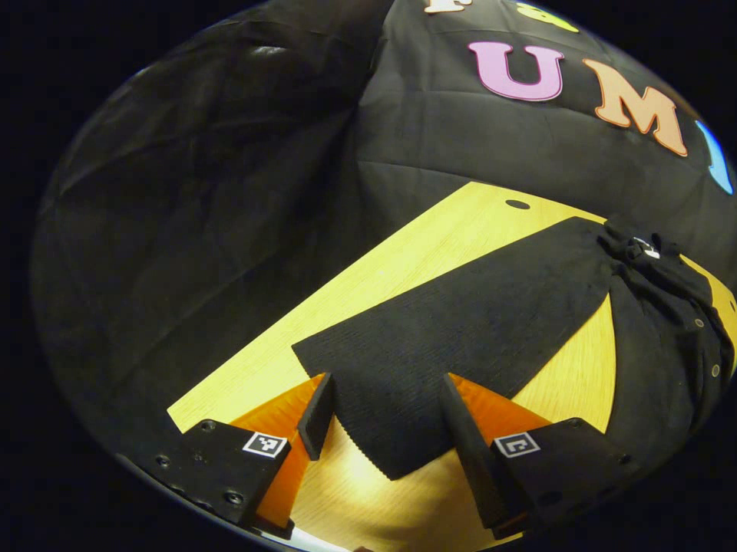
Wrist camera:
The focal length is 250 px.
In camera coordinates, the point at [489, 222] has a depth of 33 cm.
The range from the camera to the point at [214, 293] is 39 cm.
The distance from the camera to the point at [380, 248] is 28 cm.
